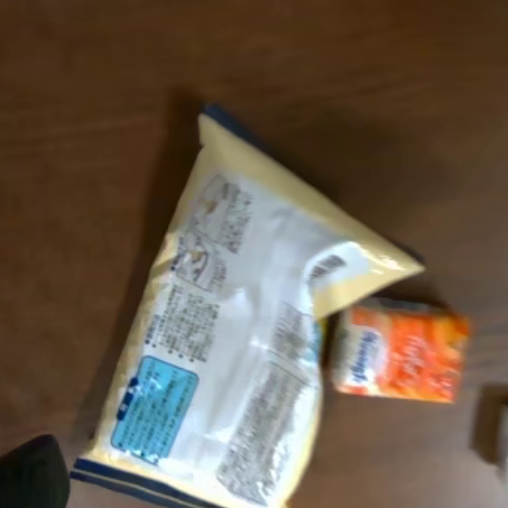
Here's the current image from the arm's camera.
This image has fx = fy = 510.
Query: For the barcode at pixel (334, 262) to come late in a sideways sweep across the picture, which side should the sweep start on, right or left?
Result: left
Query: With the camera turning leftward, would whatever is at the centre of the current view leave the shot later or earlier than the barcode?
Result: later
Query: To tow the orange carton at pixel (399, 342) toward the nearer side edge of the picture, do you pull it left?
Result: no
